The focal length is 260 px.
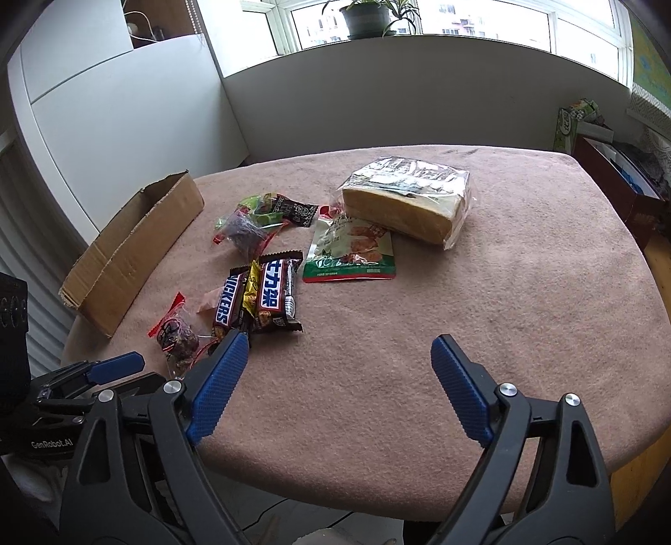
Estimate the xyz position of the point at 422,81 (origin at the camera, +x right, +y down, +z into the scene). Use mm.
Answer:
(245, -526, 573)

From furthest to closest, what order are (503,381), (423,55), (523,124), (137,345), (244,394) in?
1. (523,124)
2. (423,55)
3. (137,345)
4. (244,394)
5. (503,381)

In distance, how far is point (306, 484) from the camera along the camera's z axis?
0.356ft

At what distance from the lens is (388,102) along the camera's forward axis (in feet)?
2.124

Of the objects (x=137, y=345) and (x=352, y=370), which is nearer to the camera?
(x=352, y=370)

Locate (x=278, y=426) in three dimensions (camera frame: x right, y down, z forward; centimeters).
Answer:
(-3.6, 10.1, 13.6)

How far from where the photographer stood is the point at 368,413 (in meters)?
0.133

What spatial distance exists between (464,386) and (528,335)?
10.5 centimetres

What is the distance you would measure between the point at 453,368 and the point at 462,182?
16.6 centimetres

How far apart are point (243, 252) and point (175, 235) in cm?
15.1

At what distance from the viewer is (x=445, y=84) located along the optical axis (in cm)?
56.2

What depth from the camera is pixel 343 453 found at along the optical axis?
0.388 feet

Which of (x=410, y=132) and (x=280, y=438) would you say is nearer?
(x=280, y=438)

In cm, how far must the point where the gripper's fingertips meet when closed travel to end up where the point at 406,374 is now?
5.3

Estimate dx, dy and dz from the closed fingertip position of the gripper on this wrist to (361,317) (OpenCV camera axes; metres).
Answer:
(0.016, 0.001, 0.050)

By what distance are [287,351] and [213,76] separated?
87.7 cm

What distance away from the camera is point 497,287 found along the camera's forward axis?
165 millimetres

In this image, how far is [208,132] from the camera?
2.093 feet

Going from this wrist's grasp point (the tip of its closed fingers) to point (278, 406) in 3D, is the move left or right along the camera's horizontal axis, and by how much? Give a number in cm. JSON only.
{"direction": "left", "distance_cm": 3.9}

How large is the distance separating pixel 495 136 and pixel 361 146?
0.449m

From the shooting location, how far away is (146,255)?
0.262 metres

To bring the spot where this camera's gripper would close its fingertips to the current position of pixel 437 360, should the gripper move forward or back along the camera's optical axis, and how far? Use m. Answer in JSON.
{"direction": "back", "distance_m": 0.027}

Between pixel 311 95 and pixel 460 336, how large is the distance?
0.782 metres

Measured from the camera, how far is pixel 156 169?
48.1cm

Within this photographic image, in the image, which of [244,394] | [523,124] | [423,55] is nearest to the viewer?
[244,394]

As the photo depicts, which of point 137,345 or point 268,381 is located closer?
point 268,381

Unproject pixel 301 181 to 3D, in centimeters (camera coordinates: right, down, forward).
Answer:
(-4.8, -11.3, 33.6)
